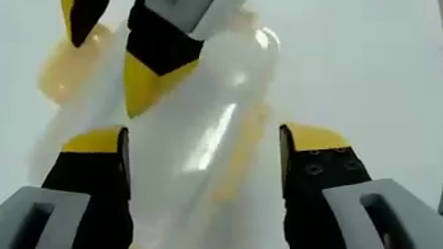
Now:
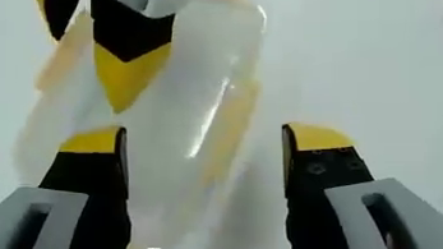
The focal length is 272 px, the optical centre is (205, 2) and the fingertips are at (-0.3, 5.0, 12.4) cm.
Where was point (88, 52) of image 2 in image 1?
[108, 63]
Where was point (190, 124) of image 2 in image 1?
[201, 139]
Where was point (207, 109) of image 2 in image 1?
[218, 125]
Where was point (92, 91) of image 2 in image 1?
[110, 99]
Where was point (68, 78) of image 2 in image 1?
[87, 86]
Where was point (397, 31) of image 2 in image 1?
[397, 58]
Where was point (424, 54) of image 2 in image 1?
[420, 81]
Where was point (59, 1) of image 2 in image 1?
[85, 9]
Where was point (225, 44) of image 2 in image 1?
[237, 64]
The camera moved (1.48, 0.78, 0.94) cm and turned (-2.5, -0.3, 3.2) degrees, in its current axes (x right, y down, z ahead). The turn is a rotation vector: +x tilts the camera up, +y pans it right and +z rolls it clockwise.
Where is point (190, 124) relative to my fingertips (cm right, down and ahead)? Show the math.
Match in image 1: (201, 139)
Lens distortion: noticeable, but triangulation still works here
Corrected for the turn = (201, 139) rotated by (2.5, 0.3, -3.2) degrees = (210, 124)
Parallax in x = 210 - 190 = 20 px
Pixels from centre = 210 - 205 = 5 px
Depth = (focal length · move right - pixels from centre · move ahead) / parallax = (272 · 1.48 - 5 · 0.94) / 20 = (402.56 - 4.7) / 20 = 397.86 / 20 = 19.9 cm
Right of the camera ≈ -1.2 cm
Down from the camera ≈ 9.6 cm
Offset = (right, down, depth) - fingertips = (-1.2, 9.6, 19.9) - (-0.3, 5.0, 12.4) = (-0.9, 4.6, 7.5) cm
Between the fingers? no
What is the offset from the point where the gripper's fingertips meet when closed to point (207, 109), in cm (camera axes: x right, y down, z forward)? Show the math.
Match in image 1: (218, 125)
Lens distortion: noticeable, but triangulation still works here
Corrected for the turn = (218, 125) rotated by (2.5, 0.3, -3.2) degrees = (226, 110)
Parallax in x = 226 - 207 = 19 px
Pixels from centre = 226 - 205 = 21 px
Depth = (focal length · move right - pixels from centre · move ahead) / parallax = (272 · 1.48 - 21 · 0.94) / 19 = (402.56 - 19.74) / 19 = 382.82 / 19 = 20.1 cm
Right of the camera ≈ 0.1 cm
Down from the camera ≈ 8.4 cm
Offset = (right, down, depth) - fingertips = (0.1, 8.4, 20.1) - (-0.3, 5.0, 12.4) = (0.4, 3.4, 7.7) cm
Between the fingers? no
